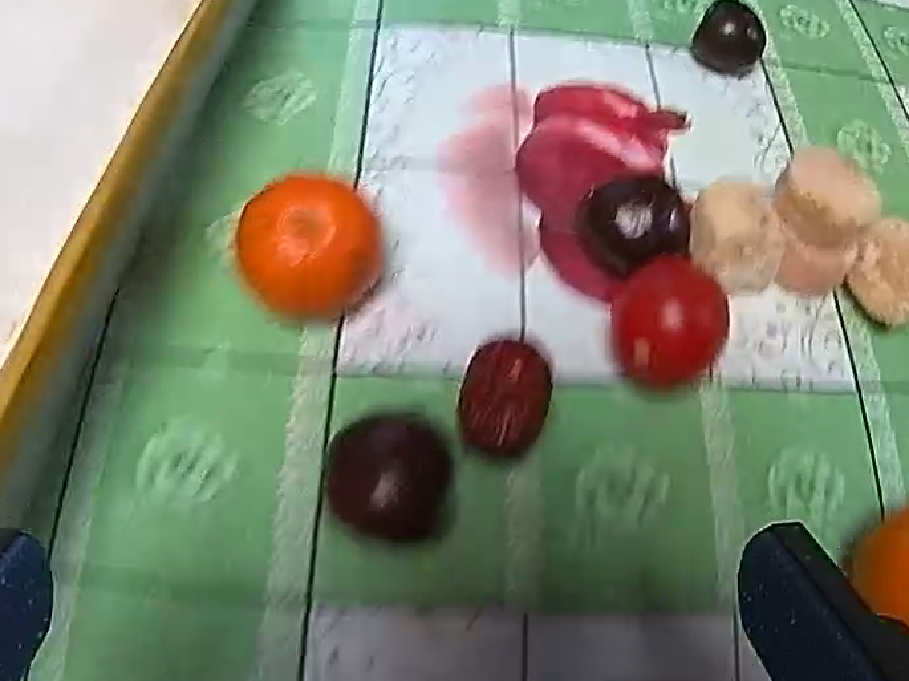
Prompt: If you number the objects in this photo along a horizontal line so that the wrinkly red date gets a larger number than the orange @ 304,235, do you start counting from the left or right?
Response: left

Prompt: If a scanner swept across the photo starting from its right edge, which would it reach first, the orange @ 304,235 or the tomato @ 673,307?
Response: the tomato

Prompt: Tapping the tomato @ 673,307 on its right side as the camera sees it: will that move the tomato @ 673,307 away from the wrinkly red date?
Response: no

